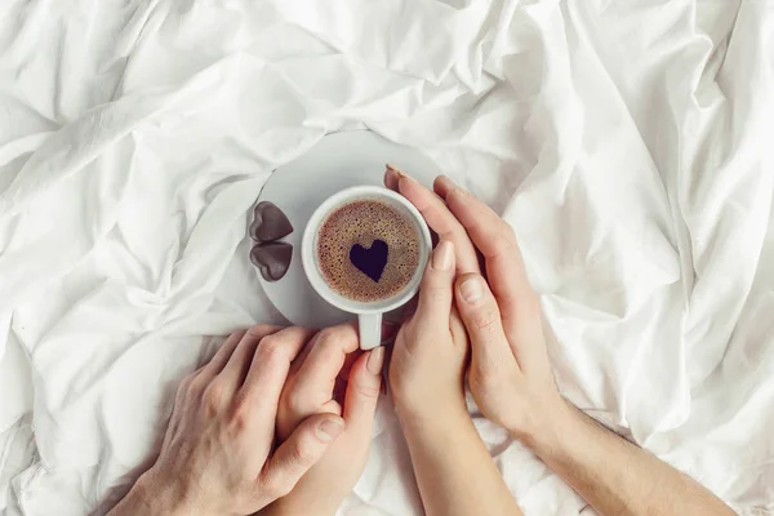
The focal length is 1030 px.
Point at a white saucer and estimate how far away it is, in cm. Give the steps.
Position in the image: (312, 192)
Edges: (276, 306), (367, 130)
Apparent size = √((367 - 276)² + (306 - 130)²) = 198 px
Real size ≈ 13.8 cm
Distance from the camera = focal length · real size / apparent size = 1030 · 13.8 / 198 = 71.8 cm
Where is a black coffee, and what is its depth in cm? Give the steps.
Position in the image: (368, 250)
Edges: (317, 243), (418, 258)
Apparent size = √((418 - 317)² + (258 - 243)²) = 102 px
Real size ≈ 7.0 cm
Distance from the camera = focal length · real size / apparent size = 1030 · 7.0 / 102 = 70.7 cm
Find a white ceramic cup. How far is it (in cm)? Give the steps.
Position in the image: (350, 305)
Edges: (360, 186), (368, 348)
Apparent size = √((368 - 360)² + (348 - 186)²) = 162 px
Real size ≈ 10.9 cm
Distance from the camera = focal length · real size / apparent size = 1030 · 10.9 / 162 = 69.3 cm
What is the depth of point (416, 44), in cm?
70.0
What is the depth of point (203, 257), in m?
0.71
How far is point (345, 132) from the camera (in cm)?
72.5
